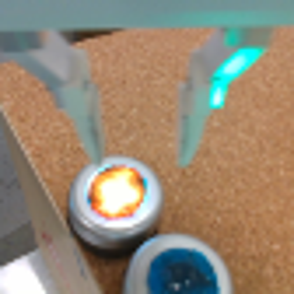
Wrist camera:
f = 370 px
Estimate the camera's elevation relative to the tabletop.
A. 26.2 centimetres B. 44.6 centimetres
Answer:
A. 26.2 centimetres
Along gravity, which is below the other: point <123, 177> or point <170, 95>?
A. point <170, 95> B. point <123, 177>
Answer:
A. point <170, 95>
